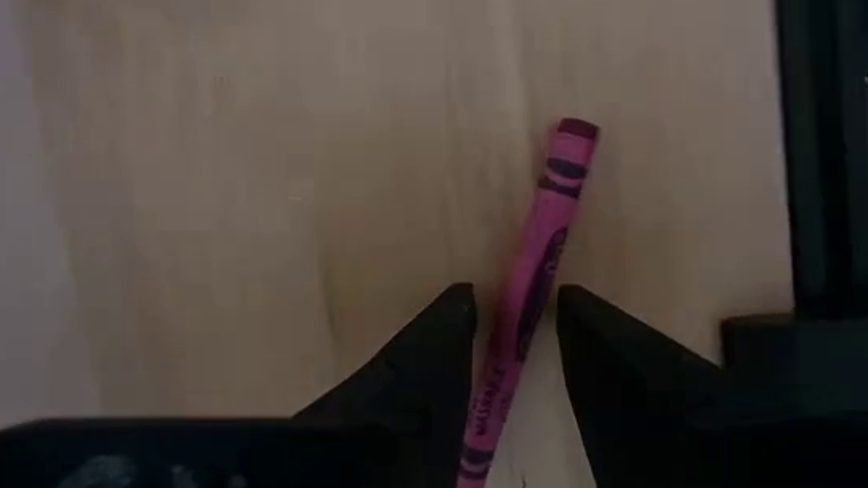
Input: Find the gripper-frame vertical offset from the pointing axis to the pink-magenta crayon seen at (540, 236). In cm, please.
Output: 1.9cm up
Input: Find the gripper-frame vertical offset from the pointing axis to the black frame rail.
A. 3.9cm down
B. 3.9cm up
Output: B
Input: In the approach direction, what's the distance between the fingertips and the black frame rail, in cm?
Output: 1.0cm
